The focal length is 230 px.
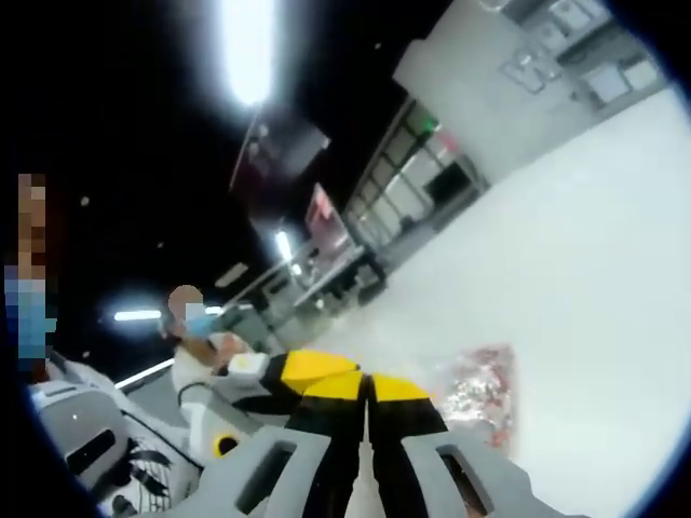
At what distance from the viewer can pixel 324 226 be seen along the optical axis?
805 mm

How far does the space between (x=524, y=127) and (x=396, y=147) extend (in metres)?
2.555

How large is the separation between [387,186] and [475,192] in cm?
225.8

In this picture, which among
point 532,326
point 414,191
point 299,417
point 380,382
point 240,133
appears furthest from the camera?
point 414,191

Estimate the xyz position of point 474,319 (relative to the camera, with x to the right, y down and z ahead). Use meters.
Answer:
(0.112, 0.050, 0.202)

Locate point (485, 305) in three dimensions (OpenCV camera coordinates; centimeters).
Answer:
(12.8, 3.8, 20.9)

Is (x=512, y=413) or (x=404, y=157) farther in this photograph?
(x=404, y=157)

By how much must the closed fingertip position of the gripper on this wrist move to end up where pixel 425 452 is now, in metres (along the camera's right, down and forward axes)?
(0.008, -0.001, -0.079)

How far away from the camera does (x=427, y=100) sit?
8.969 feet

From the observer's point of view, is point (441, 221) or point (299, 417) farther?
point (441, 221)

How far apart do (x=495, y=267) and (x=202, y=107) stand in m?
2.714

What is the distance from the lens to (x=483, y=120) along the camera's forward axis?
7.658ft

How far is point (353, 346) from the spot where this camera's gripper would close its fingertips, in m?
0.263

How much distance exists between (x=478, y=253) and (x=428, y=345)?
222mm

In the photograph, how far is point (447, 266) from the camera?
1.410 ft

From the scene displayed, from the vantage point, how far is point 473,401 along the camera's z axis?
0.116m

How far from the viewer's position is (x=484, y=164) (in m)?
2.708

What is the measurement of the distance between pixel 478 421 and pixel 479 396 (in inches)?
0.80

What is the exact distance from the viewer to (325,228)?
2.660 ft

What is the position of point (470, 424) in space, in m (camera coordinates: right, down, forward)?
(0.064, 0.092, 0.100)

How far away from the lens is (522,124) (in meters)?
1.955

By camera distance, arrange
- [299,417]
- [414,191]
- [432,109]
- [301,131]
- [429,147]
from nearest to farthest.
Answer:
[299,417], [301,131], [432,109], [429,147], [414,191]

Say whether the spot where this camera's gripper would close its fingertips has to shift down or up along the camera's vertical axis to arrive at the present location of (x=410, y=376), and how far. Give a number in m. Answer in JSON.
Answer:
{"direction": "down", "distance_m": 0.045}

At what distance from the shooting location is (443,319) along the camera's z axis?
25.1 centimetres

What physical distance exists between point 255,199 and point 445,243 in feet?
2.566

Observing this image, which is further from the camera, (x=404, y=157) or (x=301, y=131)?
(x=404, y=157)

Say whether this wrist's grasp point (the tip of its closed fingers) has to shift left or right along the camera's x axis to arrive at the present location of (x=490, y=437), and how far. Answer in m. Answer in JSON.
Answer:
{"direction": "right", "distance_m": 0.058}
